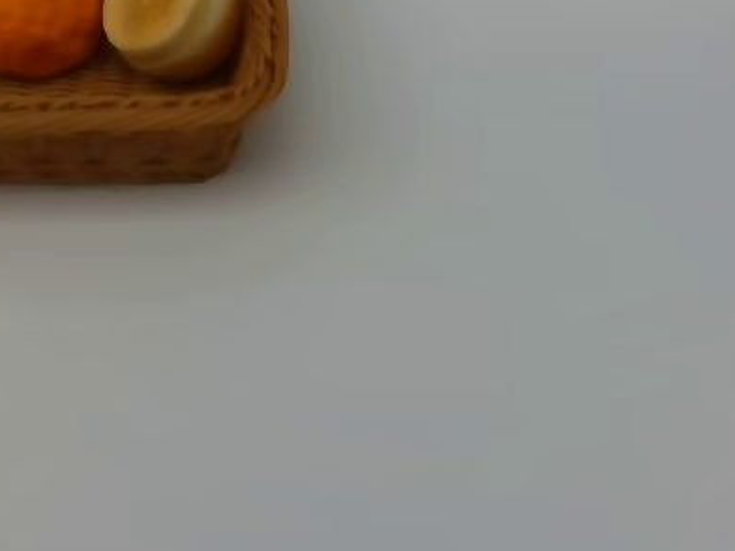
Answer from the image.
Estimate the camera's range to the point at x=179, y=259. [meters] approx. 0.520 m
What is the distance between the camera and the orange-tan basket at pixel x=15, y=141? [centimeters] approx. 50.9 cm
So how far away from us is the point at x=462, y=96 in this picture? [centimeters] approx. 60.9 cm
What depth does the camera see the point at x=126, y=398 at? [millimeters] approx. 464 mm
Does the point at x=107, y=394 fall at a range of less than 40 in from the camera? yep
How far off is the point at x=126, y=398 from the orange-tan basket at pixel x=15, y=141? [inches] approx. 5.2 in
